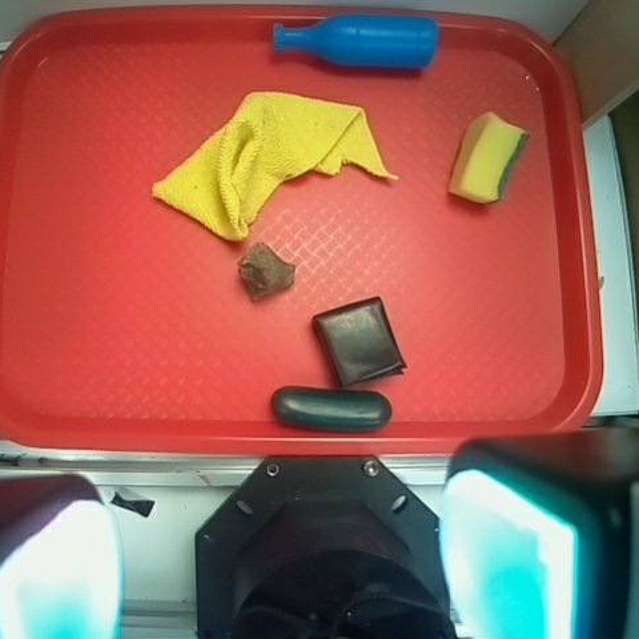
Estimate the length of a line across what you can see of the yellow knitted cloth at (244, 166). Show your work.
Physical size ≈ 15.3 cm
Edge pixels: (161, 200), (366, 118)
Size in pixels = √((366 - 161)² + (200 - 118)²) = 221 px
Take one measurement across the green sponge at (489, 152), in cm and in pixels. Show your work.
Physical size ≈ 5.7 cm
Edge pixels: (469, 200), (503, 120)
Size in pixels = √((503 - 469)² + (200 - 120)²) = 87 px
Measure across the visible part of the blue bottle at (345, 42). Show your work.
Physical size ≈ 11.3 cm
Edge pixels: (273, 42), (438, 42)
Size in pixels = 438 - 273 = 165 px
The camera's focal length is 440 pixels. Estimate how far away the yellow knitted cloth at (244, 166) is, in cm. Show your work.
Distance = focal length · physical size / size in pixels = 440 · 15.3 / 221 = 30.5 cm
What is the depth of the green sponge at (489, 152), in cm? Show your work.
Distance = focal length · physical size / size in pixels = 440 · 5.7 / 87 = 28.8 cm
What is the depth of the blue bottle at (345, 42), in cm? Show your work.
Distance = focal length · physical size / size in pixels = 440 · 11.3 / 165 = 30.1 cm
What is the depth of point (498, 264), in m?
0.301
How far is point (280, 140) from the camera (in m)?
0.295
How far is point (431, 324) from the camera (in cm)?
29.6
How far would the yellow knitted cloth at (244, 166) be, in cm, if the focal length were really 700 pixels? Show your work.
Distance = focal length · physical size / size in pixels = 700 · 15.3 / 221 = 48.5 cm
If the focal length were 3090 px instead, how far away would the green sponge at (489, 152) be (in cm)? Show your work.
Distance = focal length · physical size / size in pixels = 3090 · 5.7 / 87 = 202.4 cm
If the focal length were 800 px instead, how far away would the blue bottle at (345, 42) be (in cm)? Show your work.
Distance = focal length · physical size / size in pixels = 800 · 11.3 / 165 = 54.8 cm
